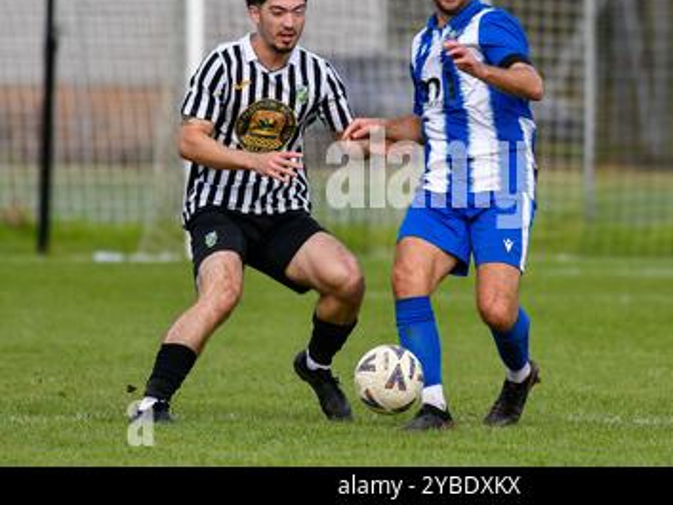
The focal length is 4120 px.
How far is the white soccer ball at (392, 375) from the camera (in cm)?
1665.6
